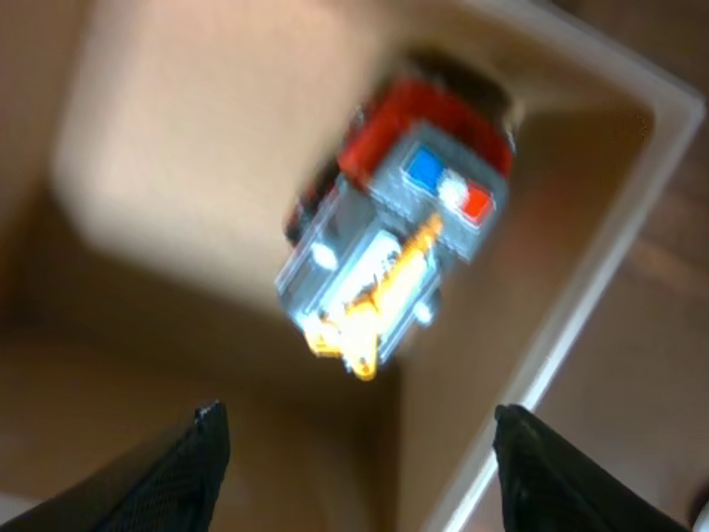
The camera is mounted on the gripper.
estimated 3D distance, the point at [451, 448] to the point at [650, 336] - 16.2 centimeters
sensor-to-point at [272, 429] distance - 24.1 centimeters
nearer item, the point at [281, 212] vs the point at [650, 336] - The point at [281, 212]
the point at [282, 40] camera depth - 19.9 centimeters
measured distance the point at [282, 40] to the point at [684, 478] - 34.2 centimeters
distant one of the point at [451, 448], the point at [684, 478] - The point at [684, 478]
